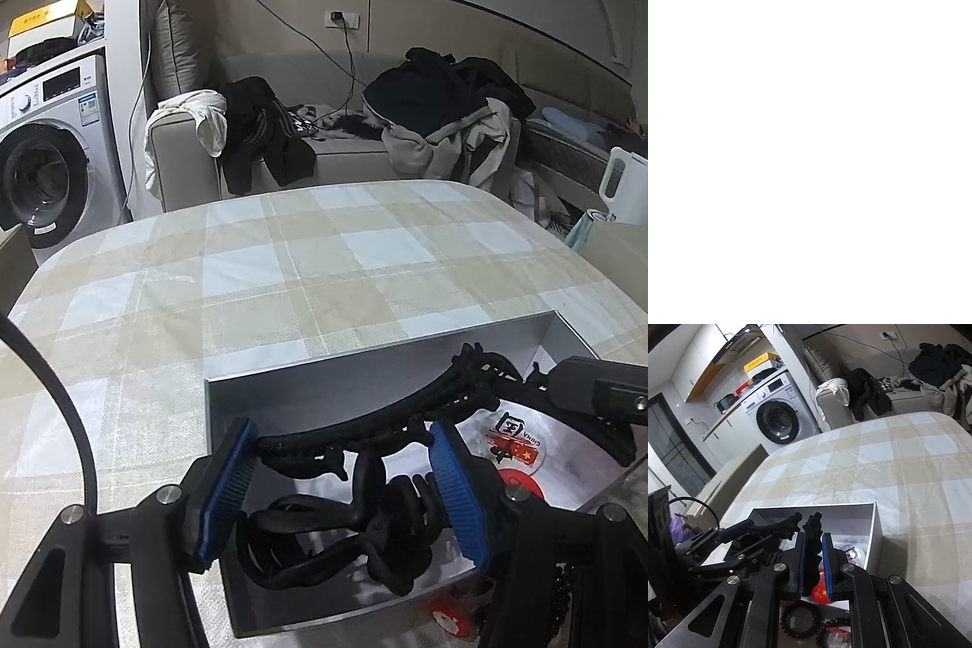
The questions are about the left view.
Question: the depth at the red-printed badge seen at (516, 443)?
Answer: 15.7 centimetres.

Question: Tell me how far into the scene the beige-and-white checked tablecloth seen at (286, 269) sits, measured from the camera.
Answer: 31.7 centimetres.

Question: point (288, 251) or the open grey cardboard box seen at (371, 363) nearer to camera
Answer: The open grey cardboard box seen at (371, 363).

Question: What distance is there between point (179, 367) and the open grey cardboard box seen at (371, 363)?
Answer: 14.4 centimetres.

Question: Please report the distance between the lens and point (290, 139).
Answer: 104.7 centimetres.

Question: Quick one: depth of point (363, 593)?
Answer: 11.9 centimetres.

